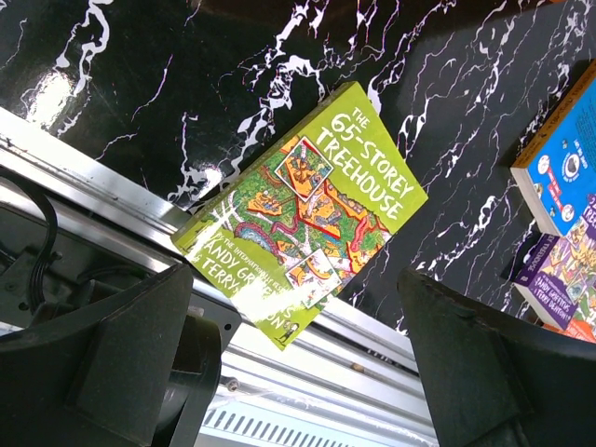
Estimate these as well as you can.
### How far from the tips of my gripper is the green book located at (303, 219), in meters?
0.154

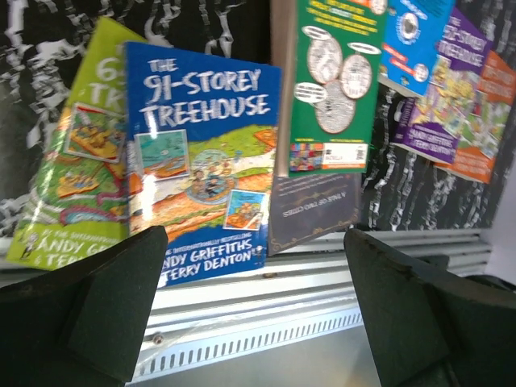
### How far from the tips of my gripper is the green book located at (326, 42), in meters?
0.239

